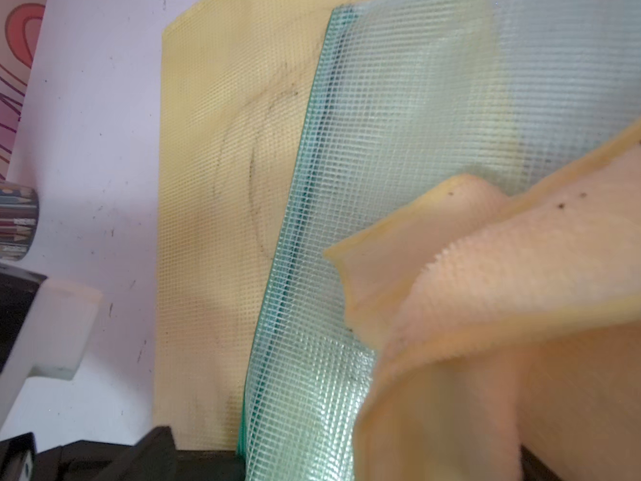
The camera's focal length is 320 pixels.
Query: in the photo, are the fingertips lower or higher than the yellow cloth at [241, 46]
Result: lower
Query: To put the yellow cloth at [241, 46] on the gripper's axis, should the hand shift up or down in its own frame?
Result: up
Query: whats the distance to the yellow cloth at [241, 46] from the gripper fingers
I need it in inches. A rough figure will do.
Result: 10 in
